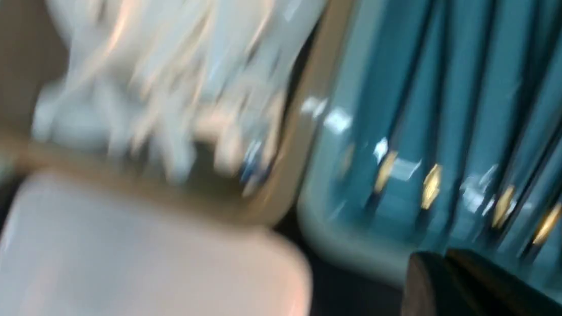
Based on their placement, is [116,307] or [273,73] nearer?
[273,73]

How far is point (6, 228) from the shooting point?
13.05 inches

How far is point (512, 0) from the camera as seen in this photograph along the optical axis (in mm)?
308

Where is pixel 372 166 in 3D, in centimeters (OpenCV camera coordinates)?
(6.1, 0.6, 31.2)

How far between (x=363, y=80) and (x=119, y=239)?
20.2 cm

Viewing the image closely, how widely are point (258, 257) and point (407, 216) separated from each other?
10.4 centimetres

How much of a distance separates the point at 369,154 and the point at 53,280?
240mm

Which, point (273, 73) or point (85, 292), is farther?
point (85, 292)

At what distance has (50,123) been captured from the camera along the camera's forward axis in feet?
1.039

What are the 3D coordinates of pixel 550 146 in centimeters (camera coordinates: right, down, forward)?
(17.1, -0.8, 29.8)

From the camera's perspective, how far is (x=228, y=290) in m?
0.314

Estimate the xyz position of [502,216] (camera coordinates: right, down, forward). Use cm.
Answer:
(14.4, 3.8, 30.2)

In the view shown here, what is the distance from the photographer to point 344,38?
23.3 centimetres

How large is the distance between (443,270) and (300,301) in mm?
219

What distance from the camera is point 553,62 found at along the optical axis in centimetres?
30.1

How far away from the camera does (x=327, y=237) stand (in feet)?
0.945

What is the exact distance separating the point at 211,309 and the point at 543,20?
291 mm

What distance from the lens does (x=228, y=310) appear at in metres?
0.314

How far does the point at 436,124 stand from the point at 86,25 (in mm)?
234

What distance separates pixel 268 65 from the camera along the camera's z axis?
0.268 metres
